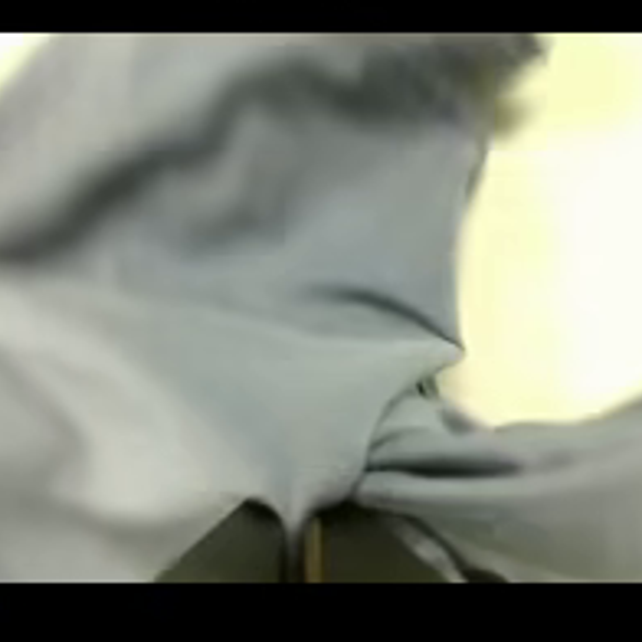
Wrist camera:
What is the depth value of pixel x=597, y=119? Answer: 28.4 centimeters
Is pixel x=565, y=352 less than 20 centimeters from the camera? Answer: No
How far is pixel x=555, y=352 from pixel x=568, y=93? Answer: 9.8 centimeters
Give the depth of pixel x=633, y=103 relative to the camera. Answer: 27.8 centimeters
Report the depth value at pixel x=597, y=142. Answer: 28.5 centimeters
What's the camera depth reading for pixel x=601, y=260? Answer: 29.1 centimeters
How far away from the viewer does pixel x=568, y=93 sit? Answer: 28.7 centimeters
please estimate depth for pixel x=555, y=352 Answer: 30.3 centimeters
